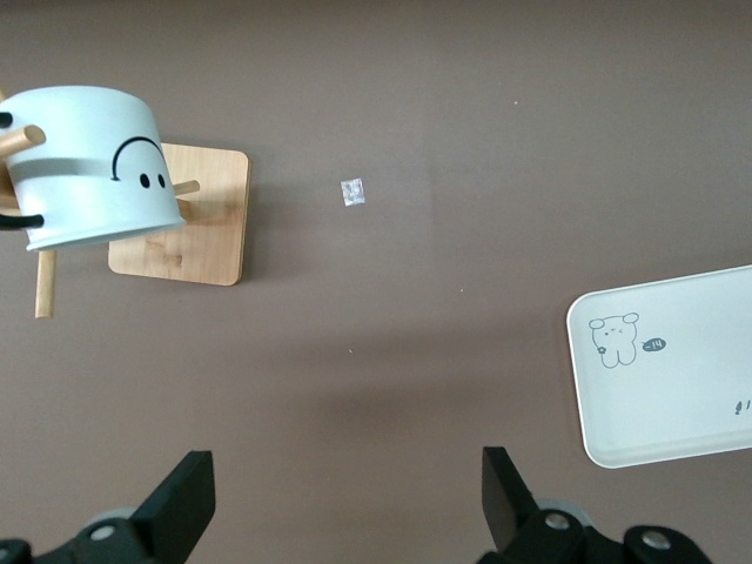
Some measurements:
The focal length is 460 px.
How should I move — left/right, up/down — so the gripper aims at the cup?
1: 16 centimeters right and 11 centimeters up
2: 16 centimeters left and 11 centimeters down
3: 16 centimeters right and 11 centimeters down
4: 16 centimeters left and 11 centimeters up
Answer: 4
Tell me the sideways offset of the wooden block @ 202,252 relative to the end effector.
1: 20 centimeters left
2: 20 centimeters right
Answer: 1
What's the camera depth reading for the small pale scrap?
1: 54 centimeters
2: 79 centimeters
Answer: 1
